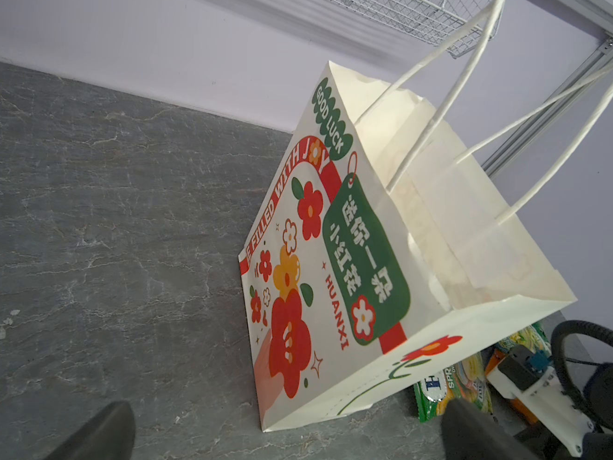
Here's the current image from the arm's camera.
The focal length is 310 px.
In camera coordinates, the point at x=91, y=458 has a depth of 7.0 cm.
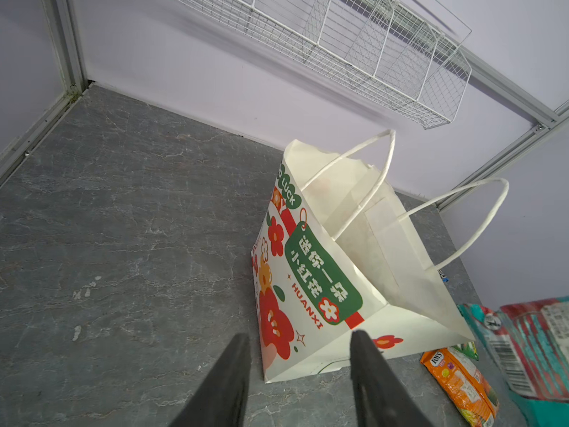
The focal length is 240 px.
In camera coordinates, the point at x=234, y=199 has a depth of 54.1 cm.
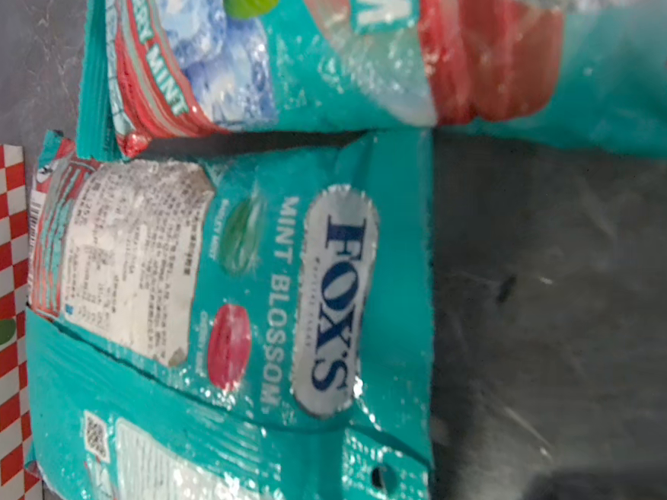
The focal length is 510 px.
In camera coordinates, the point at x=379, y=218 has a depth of 9.9 cm.
